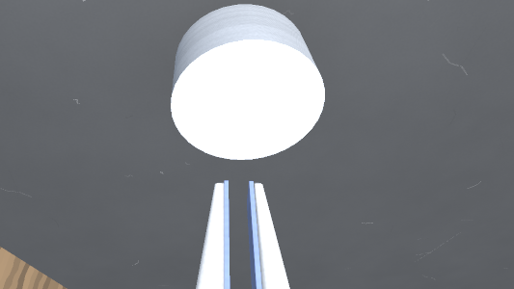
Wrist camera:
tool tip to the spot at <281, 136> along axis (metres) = 0.02
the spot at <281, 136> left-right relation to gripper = right
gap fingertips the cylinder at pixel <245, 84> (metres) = 0.03
